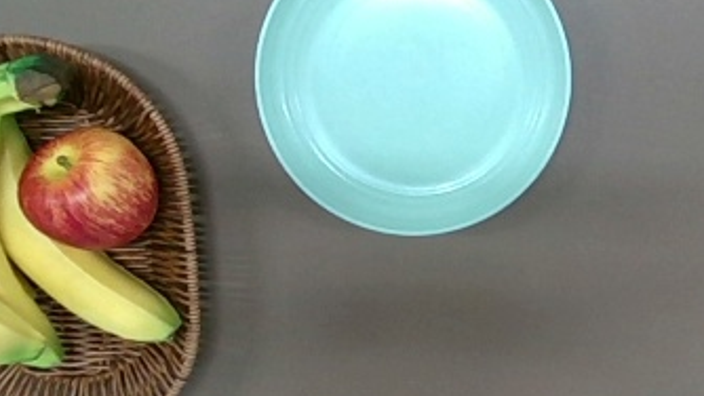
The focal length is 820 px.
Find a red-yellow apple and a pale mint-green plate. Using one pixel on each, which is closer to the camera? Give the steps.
Red-yellow apple: at (89, 186), depth ≈ 47.4 cm
Pale mint-green plate: at (414, 55), depth ≈ 52.6 cm
Depths: 47.4 < 52.6
Closer to the camera: red-yellow apple
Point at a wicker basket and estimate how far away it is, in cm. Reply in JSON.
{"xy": [112, 386], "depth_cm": 56.6}
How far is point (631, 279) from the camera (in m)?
0.566
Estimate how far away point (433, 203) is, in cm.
53.6
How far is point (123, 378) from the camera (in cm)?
56.6
